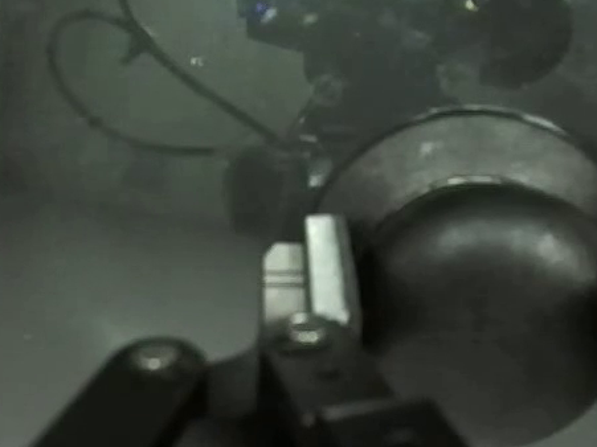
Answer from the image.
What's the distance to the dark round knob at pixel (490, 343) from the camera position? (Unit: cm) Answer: Estimated at 15.6 centimeters.
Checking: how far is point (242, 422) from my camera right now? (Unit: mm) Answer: I'd estimate 117 millimeters.
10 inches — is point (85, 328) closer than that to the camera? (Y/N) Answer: Y.
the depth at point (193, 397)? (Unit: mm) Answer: Maybe 113 millimeters.
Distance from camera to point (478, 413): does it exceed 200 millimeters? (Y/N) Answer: N.
